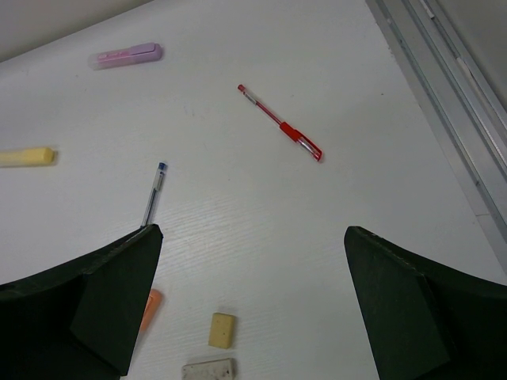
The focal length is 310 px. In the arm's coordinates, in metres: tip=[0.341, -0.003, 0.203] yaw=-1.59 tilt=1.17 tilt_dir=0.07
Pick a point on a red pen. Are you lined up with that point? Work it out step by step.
Red pen: at (295, 134)
Going straight down, the gripper lands at: (290, 262)
Gap right in the picture ≈ 0.012 m
Gap up in the picture ≈ 0.147 m
Picture right, in the arm's axes = (cos(yaw), sin(yaw)) = (cos(-1.59), sin(-1.59)) = (-0.019, -1.000)
Picture up, in the arm's axes = (-sin(yaw), cos(yaw)) = (1.000, -0.019)
Move = gap right * picture right + gap up * picture up = 0.012 * (-0.019, -1.000) + 0.147 * (1.000, -0.019) = (0.147, -0.015) m
Target = tip + move = (0.341, -0.003) + (0.147, -0.015) = (0.488, -0.018) m
Distance to move = sqrt(0.147^2 + (-0.015)^2) = 0.148 m
Lined up (within 0.02 m)? 0.148 >= 0.02, so no
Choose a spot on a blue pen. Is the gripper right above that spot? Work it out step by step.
Blue pen: at (161, 172)
Going straight down, the gripper lands at: (290, 262)
Gap right in the picture ≈ -0.161 m
Gap up in the picture ≈ 0.116 m
Picture right, in the arm's axes = (cos(yaw), sin(yaw)) = (cos(-1.59), sin(-1.59)) = (-0.019, -1.000)
Picture up, in the arm's axes = (-sin(yaw), cos(yaw)) = (1.000, -0.019)
Move = gap right * picture right + gap up * picture up = -0.161 * (-0.019, -1.000) + 0.116 * (1.000, -0.019) = (0.119, 0.159) m
Target = tip + move = (0.341, -0.003) + (0.119, 0.159) = (0.460, 0.156) m
Distance to move = sqrt(0.119^2 + 0.159^2) = 0.199 m
Lined up (within 0.02 m)? 0.199 >= 0.02, so no
